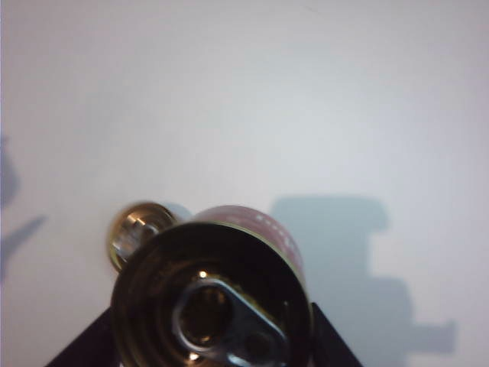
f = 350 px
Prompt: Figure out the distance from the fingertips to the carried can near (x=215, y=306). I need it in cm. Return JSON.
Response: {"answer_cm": 1.0}

